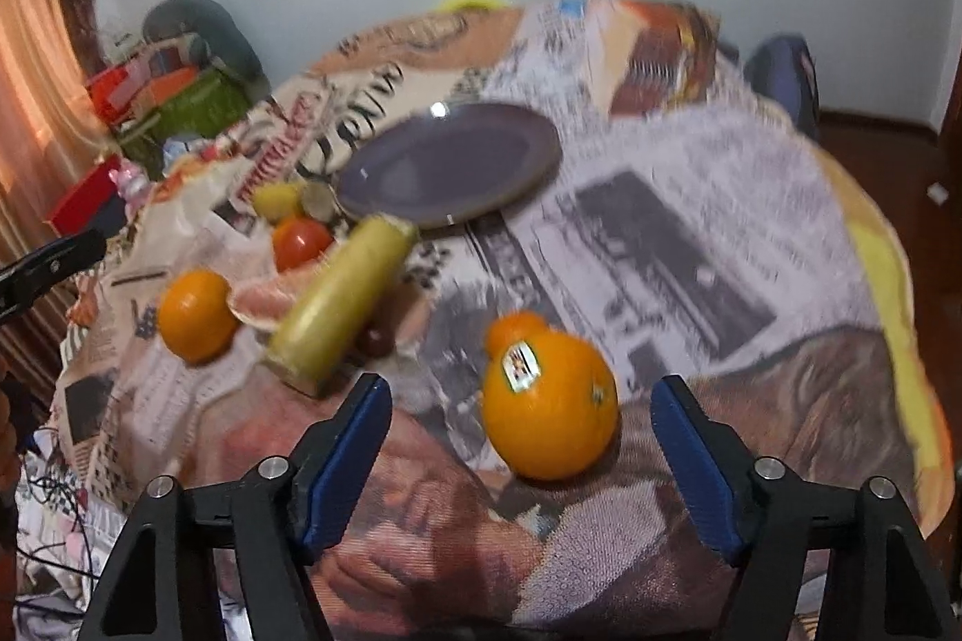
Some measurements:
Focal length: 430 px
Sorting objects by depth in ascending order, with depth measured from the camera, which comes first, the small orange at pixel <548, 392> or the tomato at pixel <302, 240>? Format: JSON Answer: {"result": "the small orange"}
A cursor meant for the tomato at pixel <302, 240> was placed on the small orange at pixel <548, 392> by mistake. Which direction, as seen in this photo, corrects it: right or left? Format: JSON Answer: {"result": "left"}
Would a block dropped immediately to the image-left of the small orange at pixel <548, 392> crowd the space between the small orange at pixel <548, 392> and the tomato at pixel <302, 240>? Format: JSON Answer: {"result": "yes"}
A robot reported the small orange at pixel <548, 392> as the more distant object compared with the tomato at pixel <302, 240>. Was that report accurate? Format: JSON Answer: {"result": "no"}
